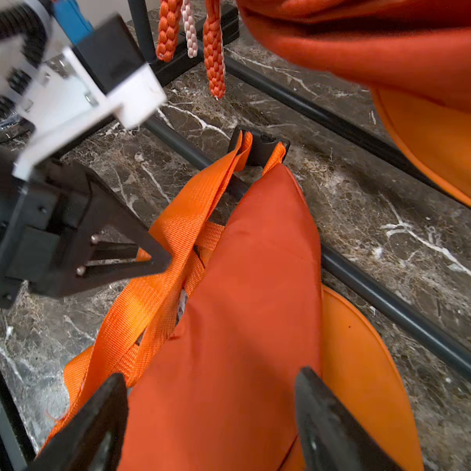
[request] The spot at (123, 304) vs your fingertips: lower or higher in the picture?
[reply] In the picture, the spot at (123, 304) appears higher than the fingertips.
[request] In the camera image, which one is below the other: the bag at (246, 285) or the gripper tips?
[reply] The gripper tips appear below the bag at (246, 285) in the camera image.
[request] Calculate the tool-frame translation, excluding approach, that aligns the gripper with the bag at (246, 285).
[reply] It's 1.1 inches to the right and 1.7 inches down in the gripper's frame.
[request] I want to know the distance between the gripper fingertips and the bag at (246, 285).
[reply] About 4.8 inches from the bag at (246, 285).
